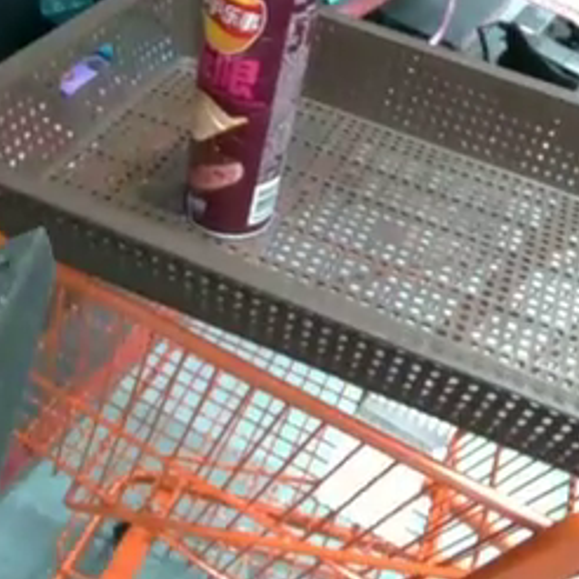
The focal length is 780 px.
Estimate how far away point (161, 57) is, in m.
0.664
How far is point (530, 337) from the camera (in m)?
0.510
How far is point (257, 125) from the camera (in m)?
0.480
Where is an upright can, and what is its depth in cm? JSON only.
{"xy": [253, 67], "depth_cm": 45.2}
